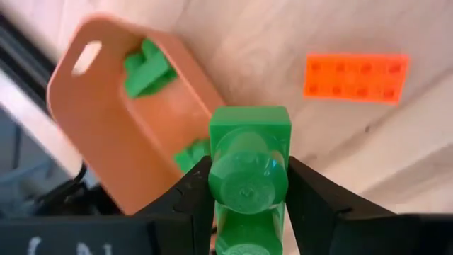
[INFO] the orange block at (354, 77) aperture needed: 3 cm
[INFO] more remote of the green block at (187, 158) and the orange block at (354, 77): the green block
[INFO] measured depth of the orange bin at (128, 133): 28 cm
